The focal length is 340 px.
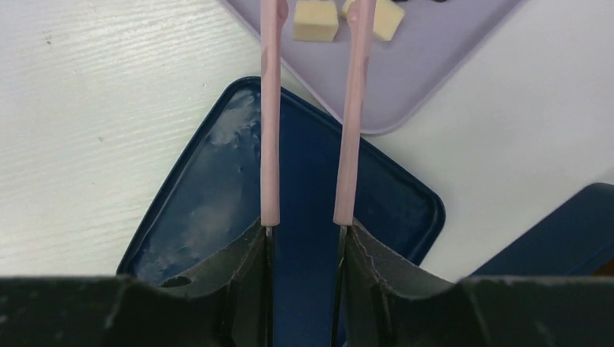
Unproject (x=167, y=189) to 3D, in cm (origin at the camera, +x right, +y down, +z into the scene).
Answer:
(-9.5, 1.1, 23.2)

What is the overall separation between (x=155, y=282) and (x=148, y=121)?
0.116 metres

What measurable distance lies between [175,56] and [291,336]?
0.730 ft

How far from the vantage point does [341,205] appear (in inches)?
4.82

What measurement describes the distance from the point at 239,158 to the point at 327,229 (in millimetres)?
83

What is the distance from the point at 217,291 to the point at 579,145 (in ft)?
1.020

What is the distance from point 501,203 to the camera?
267 millimetres

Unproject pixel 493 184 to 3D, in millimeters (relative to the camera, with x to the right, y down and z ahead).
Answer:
(145, 8, 262)

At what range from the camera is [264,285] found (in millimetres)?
111

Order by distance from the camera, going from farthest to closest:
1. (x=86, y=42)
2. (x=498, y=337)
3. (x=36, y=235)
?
(x=36, y=235)
(x=86, y=42)
(x=498, y=337)

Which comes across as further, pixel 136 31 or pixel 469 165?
pixel 469 165

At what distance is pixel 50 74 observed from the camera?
8.36 inches

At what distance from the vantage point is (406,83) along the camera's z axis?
0.774ft

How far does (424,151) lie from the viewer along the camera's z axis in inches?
9.85

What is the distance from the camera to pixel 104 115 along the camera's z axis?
0.221 metres

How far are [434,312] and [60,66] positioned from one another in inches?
10.00

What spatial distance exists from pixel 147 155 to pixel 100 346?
218 millimetres

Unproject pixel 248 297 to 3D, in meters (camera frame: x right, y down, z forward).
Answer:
(-0.014, 0.030, 0.082)

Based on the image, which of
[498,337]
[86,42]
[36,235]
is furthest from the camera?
[36,235]

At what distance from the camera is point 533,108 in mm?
253

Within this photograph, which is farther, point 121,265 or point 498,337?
point 121,265

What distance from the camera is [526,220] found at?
0.895ft
